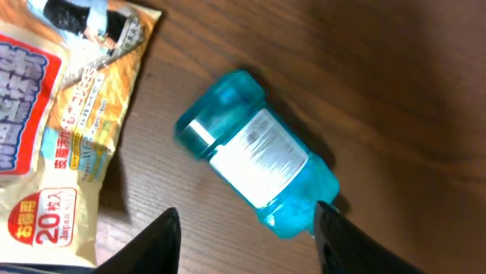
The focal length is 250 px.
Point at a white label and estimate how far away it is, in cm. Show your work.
Location: (254, 155)
Endpoints: (232, 185), (286, 131)
Apparent span = √((286 - 232)² + (185 - 131)²) = 76 px
Actual span ≈ 5.2 cm
Distance from the camera = focal length · actual span / apparent span = 250 · 5.2 / 76 = 17.1 cm
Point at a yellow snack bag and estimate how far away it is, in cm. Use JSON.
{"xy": [69, 114], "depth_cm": 17.7}
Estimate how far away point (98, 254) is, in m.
0.21
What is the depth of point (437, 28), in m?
0.24
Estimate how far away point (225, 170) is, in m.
0.17
